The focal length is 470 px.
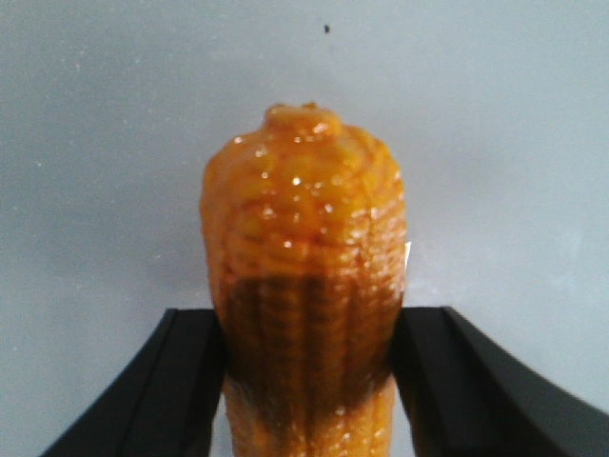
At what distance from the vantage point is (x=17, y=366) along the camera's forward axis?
0.146 m

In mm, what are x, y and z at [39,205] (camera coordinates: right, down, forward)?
(-73, -3, 133)

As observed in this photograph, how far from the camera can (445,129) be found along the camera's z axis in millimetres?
132

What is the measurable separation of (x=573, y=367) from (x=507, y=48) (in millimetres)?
104

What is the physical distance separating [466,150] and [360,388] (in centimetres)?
7.3

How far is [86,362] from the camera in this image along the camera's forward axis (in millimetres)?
146

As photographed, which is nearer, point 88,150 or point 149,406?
point 149,406

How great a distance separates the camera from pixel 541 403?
0.075 m

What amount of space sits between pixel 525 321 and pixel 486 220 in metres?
0.037

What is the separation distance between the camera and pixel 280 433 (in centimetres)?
10.6

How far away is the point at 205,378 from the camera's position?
92mm

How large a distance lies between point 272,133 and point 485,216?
78mm

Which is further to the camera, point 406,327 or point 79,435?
point 406,327

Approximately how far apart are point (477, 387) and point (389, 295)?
2.5cm

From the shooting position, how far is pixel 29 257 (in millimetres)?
137

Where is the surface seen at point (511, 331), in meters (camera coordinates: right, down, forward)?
(0.067, 0.036, 0.151)

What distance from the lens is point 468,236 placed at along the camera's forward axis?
5.57 inches

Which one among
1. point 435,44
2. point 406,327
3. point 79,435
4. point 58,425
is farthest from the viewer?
point 58,425

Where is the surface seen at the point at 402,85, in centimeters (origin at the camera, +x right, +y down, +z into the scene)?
(2.8, -3.6, 12.9)

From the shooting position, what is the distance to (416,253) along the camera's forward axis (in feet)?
0.466

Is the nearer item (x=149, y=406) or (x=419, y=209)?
(x=149, y=406)

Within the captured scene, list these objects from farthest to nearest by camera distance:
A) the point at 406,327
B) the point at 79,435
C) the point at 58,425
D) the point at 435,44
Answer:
the point at 58,425, the point at 435,44, the point at 406,327, the point at 79,435

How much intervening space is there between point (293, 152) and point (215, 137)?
0.045 m
